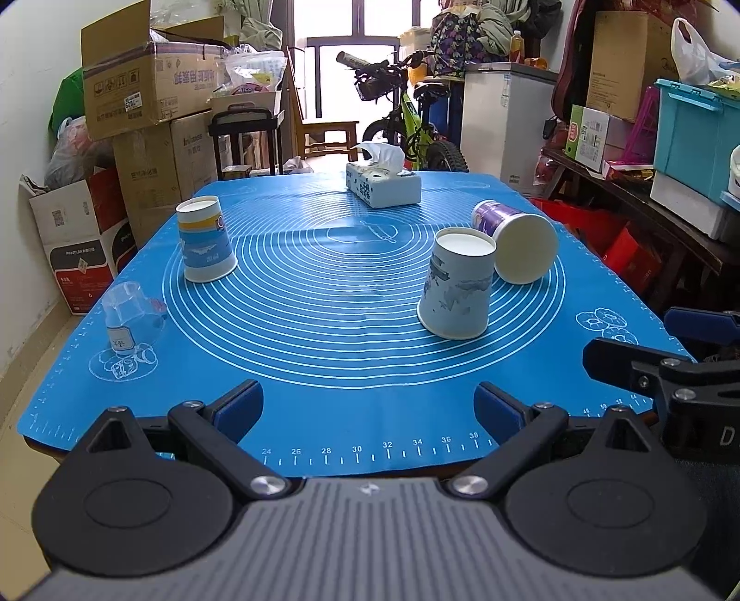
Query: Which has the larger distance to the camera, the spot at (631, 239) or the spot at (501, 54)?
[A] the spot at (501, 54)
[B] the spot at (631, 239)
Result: A
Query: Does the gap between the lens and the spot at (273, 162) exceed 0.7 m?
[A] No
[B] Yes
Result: B
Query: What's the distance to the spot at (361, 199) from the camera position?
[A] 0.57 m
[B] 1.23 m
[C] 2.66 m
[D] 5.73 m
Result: A
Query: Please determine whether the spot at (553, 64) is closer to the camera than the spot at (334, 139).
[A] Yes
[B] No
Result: A
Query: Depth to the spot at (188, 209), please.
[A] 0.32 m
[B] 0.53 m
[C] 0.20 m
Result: A
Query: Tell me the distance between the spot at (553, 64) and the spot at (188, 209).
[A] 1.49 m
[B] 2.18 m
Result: B
